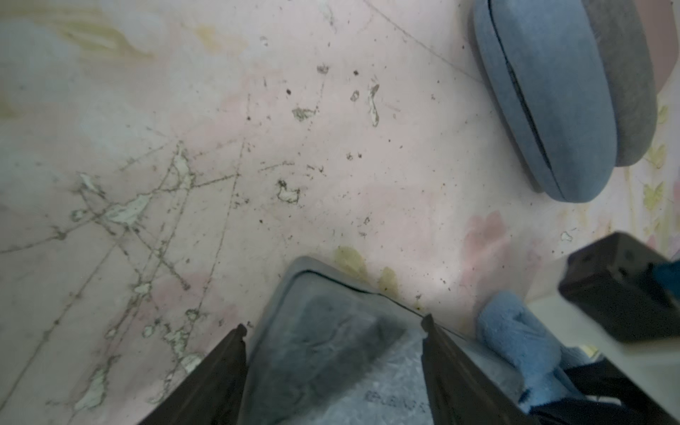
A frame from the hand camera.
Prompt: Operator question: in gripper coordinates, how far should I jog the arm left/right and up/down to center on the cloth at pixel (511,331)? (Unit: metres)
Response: 0.114 to the right; 0.048 down

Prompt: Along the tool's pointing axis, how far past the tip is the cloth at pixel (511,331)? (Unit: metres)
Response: 0.041

